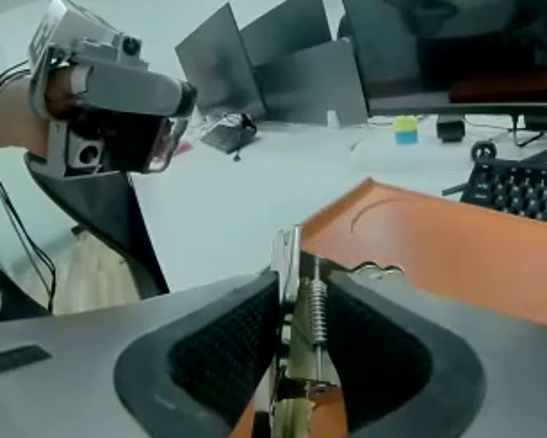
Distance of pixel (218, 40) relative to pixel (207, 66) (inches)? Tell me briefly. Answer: Straight-line distance, pixel (207, 66) to pixel (218, 40): 7.2 in.
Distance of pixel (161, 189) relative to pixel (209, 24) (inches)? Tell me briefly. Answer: Straight-line distance, pixel (209, 24) to pixel (161, 189): 23.0 in.
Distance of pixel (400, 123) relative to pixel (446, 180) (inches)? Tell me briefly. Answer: Straight-line distance, pixel (446, 180) to pixel (400, 123): 5.6 in.
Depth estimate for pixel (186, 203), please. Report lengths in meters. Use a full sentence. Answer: In camera coordinates, pixel (186, 203) has a depth of 0.640 m.
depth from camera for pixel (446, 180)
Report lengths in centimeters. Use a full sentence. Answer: The camera sees pixel (446, 180) at a depth of 36.7 cm.
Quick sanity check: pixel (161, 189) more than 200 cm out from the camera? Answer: no
